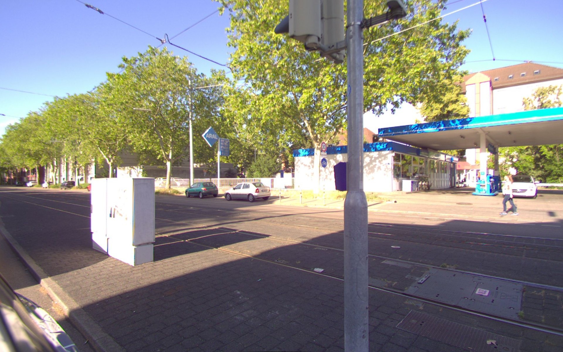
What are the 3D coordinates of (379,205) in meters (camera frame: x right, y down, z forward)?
(5.84, 1.68, 16.76)

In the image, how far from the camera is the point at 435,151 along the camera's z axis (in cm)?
3281

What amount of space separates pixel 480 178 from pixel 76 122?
6245 cm

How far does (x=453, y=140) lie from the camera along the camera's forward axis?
25.9 m

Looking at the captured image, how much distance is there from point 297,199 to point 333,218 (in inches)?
460

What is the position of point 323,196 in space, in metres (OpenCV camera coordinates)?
(3.32, 1.47, 20.76)

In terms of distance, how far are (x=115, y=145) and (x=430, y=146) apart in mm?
45104

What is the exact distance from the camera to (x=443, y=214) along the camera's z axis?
13.1 m

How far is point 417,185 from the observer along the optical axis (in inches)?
952

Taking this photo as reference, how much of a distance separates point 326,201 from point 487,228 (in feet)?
38.6

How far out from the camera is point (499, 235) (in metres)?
6.83

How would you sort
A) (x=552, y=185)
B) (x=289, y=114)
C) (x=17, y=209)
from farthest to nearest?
1. (x=552, y=185)
2. (x=289, y=114)
3. (x=17, y=209)

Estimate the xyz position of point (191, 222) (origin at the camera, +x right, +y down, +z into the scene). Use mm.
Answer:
(-2784, 1505, 9562)

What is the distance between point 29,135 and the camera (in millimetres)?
60233

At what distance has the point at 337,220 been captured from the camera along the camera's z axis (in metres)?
9.71

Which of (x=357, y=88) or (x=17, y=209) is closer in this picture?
(x=357, y=88)

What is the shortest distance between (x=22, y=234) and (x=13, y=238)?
41cm

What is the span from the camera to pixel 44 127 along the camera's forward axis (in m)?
59.1

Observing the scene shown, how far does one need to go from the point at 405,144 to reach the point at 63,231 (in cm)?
2679

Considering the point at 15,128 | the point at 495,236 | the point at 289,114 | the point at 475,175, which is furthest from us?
the point at 15,128

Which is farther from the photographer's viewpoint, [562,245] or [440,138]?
[440,138]

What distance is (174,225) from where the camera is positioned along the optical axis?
9.03 meters

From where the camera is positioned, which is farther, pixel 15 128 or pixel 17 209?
pixel 15 128
